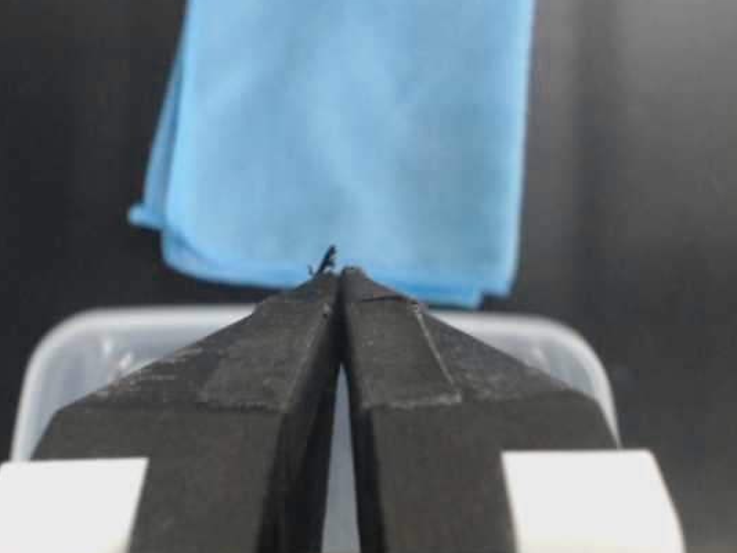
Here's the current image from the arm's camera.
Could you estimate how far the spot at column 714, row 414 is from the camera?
363 mm.
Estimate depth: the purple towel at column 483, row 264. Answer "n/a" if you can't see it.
n/a
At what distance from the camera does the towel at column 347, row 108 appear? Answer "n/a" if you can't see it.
357 mm.
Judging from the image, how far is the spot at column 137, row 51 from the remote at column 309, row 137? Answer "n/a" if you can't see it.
n/a
